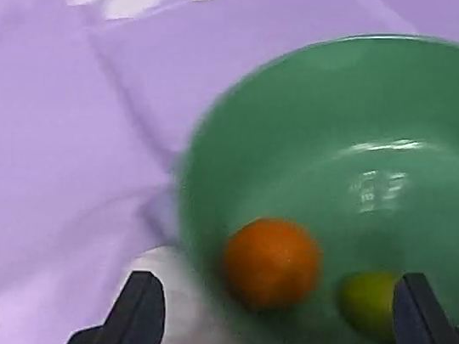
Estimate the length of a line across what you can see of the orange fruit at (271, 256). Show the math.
True size ≈ 4.2 cm
Edge pixels: (271, 218), (271, 307)
Apparent size = 307 − 218 = 89 px
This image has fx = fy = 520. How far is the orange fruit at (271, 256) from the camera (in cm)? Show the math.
Depth = focal length × true size ÷ apparent size = 520 × 4.2 ÷ 89 = 24.5 cm
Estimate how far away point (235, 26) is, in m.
0.432
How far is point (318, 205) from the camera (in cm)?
29.0
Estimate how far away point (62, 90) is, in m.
0.375
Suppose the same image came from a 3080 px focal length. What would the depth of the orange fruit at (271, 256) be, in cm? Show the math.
Depth = focal length × true size ÷ apparent size = 3080 × 4.2 ÷ 89 = 145.3 cm
